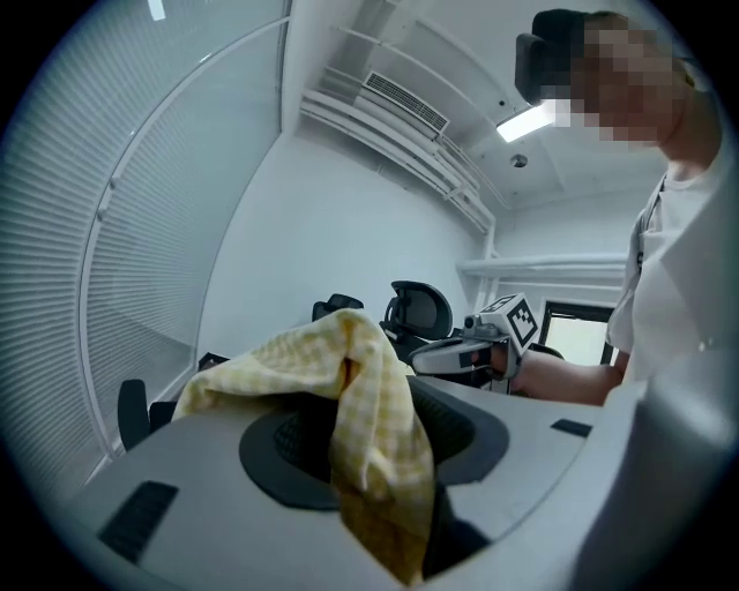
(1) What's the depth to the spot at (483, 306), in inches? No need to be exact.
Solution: about 90 in
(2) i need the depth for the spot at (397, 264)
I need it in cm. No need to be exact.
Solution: about 206 cm
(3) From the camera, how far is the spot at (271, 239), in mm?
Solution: about 1436 mm
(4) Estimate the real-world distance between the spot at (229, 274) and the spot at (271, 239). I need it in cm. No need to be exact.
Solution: about 49 cm
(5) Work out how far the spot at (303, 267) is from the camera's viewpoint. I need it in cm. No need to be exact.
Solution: about 160 cm
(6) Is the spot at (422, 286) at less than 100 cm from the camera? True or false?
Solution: true
